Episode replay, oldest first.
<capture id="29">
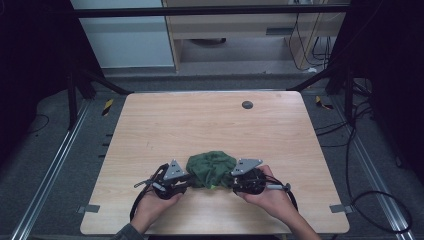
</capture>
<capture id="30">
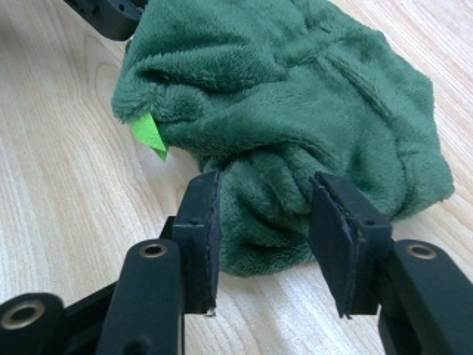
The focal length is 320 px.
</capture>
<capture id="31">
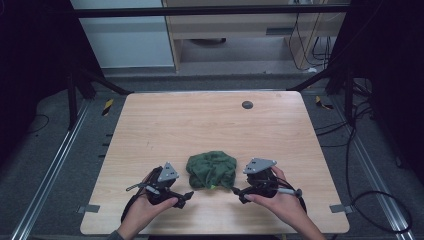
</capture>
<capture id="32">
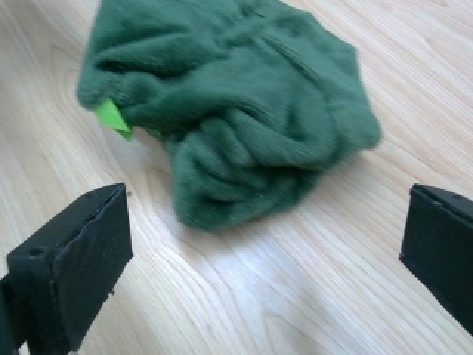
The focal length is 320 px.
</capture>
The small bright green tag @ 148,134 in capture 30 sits five inches from the camera.
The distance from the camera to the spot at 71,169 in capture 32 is seven inches.
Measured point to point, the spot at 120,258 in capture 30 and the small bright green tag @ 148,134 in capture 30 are two inches apart.
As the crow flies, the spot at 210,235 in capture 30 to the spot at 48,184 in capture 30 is five inches.
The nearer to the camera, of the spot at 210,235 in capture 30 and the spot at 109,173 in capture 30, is the spot at 210,235 in capture 30.
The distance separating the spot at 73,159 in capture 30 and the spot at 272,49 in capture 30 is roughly four inches.
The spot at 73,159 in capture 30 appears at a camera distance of seven inches.
